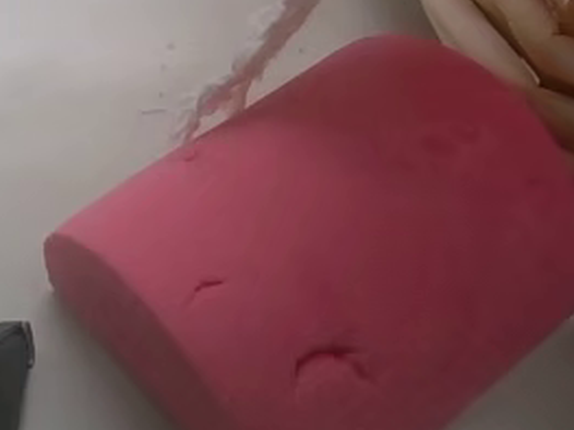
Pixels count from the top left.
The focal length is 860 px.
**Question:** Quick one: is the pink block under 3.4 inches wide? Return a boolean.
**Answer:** true

